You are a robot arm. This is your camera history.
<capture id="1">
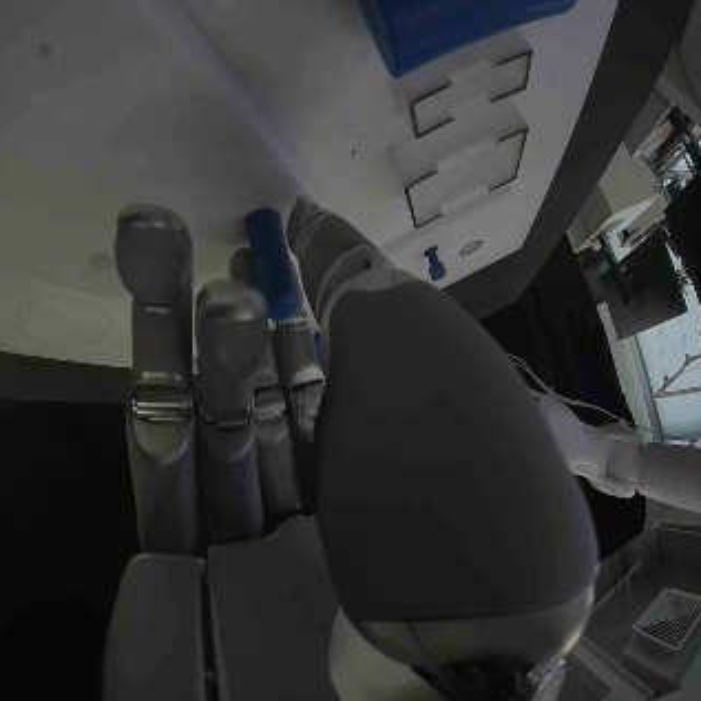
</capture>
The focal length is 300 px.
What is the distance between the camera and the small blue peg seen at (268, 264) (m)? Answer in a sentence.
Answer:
That's 0.118 m.
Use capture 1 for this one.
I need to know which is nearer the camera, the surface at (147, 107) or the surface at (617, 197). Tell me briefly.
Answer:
Going with the surface at (147, 107).
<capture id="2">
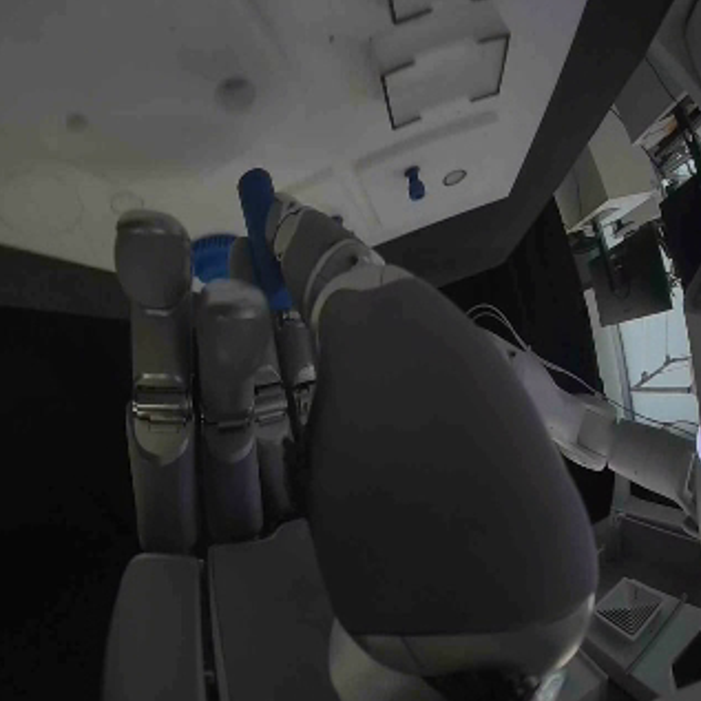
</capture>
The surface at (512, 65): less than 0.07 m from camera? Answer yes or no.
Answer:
no
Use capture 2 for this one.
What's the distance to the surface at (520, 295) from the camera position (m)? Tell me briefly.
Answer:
About 1.292 m from the camera.
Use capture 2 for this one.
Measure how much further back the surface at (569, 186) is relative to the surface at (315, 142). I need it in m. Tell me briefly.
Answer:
Estimated 1.074 m.
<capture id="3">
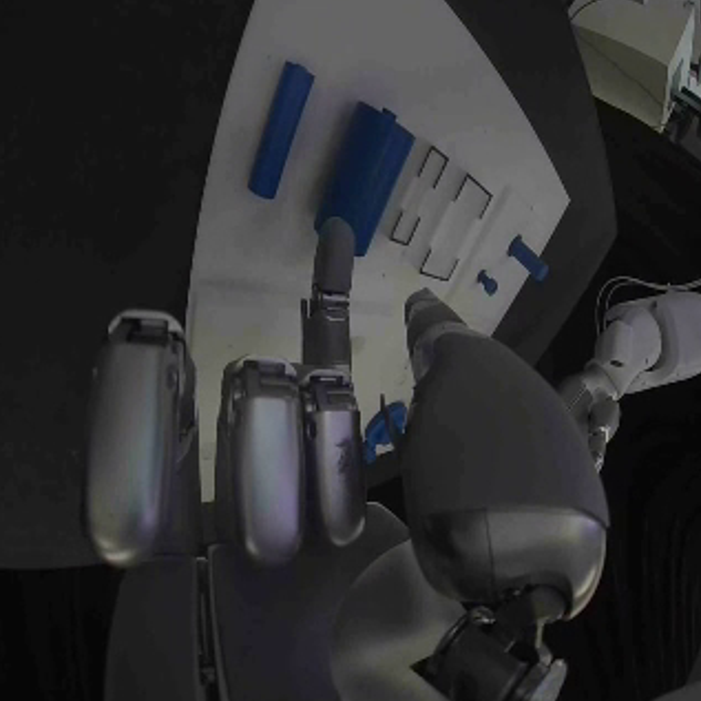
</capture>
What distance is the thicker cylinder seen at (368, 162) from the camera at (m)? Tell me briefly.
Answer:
Roughly 0.129 m from the viewpoint.
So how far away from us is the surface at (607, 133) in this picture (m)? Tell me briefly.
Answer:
0.956 m or so.
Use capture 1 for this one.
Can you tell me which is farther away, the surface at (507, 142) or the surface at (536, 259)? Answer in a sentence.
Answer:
The surface at (536, 259) sits farther back.
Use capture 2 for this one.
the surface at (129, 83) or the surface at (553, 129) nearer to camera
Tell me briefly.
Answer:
the surface at (129, 83)
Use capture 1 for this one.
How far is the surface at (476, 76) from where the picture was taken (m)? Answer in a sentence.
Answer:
I'd say 0.092 m.
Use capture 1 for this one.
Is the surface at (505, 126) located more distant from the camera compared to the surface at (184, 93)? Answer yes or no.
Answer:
yes
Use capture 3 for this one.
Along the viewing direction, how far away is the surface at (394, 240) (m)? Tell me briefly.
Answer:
0.190 m.
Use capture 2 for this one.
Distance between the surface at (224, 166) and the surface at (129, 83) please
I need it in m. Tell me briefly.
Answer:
About 0.076 m apart.
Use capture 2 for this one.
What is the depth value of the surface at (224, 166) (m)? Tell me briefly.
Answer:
Around 0.156 m.
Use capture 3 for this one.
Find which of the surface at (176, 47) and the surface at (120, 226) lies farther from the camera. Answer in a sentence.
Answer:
The surface at (120, 226) is farther.
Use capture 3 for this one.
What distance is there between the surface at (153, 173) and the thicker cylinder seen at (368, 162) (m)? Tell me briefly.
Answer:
0.102 m or so.
